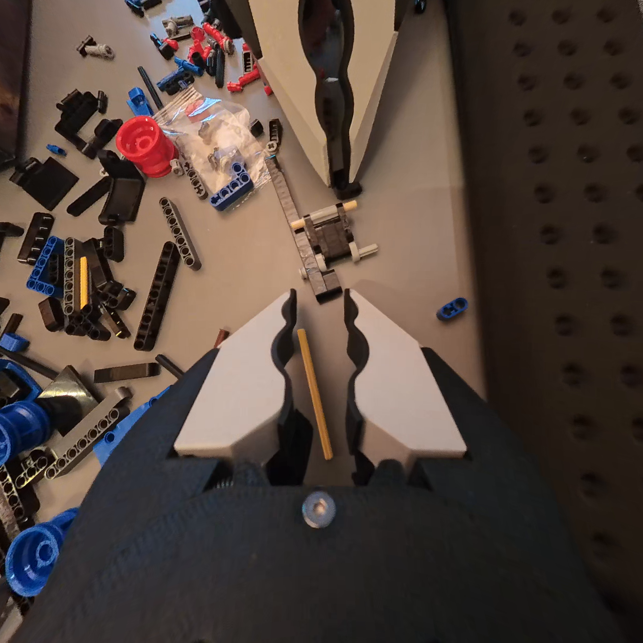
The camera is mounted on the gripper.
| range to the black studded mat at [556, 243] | 12.9cm |
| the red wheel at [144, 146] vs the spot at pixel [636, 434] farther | The red wheel at [144, 146] |
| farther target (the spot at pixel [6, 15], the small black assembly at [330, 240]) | The spot at pixel [6, 15] |
